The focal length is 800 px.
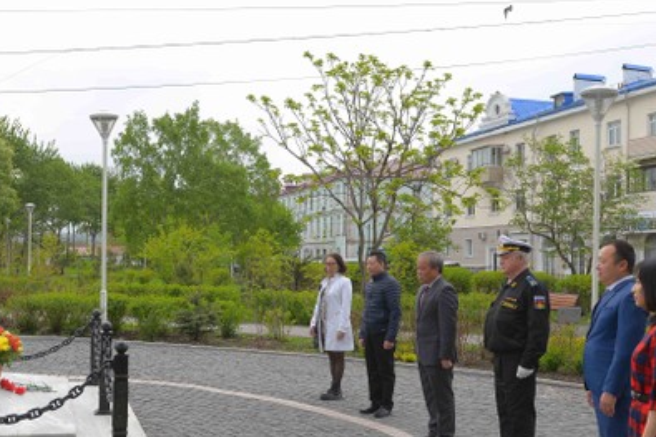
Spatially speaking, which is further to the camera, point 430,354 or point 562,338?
point 562,338

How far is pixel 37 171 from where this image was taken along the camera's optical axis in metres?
55.5

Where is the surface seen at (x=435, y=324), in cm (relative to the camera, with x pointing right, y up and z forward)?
(100, -99, 741)

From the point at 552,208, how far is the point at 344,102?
1517cm

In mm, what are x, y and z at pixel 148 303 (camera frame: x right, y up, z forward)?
(-3807, -1798, 16682)

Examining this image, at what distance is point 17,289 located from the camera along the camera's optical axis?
62.5 ft

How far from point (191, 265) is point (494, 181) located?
2947 centimetres

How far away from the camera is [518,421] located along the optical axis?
6.31 meters

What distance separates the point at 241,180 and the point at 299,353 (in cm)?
4061

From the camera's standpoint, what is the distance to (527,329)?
245 inches

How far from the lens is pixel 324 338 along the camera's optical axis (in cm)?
992

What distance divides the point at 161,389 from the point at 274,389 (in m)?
1.52

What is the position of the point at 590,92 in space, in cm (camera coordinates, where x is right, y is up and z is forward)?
(433, 207, 1355)

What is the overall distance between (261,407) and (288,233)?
2135 inches

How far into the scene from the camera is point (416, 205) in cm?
2409

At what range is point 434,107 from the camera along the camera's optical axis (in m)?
21.8

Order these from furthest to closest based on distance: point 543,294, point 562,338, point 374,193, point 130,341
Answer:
point 374,193
point 130,341
point 562,338
point 543,294

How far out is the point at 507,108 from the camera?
173 ft

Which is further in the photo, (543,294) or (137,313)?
(137,313)

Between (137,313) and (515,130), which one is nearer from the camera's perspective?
(137,313)

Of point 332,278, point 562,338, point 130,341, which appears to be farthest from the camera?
point 130,341

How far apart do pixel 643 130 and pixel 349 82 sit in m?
23.9

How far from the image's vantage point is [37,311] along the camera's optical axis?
57.3ft
